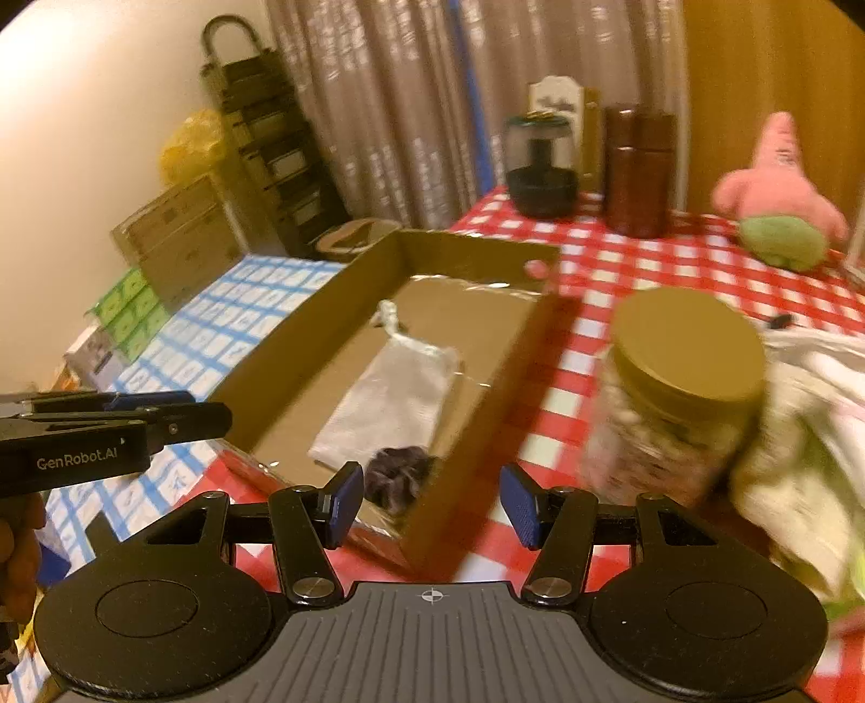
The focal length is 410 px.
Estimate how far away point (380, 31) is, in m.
1.319
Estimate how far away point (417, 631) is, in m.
0.052
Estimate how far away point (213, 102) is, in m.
1.481
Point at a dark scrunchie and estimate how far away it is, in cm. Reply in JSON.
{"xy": [394, 474], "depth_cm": 26.9}
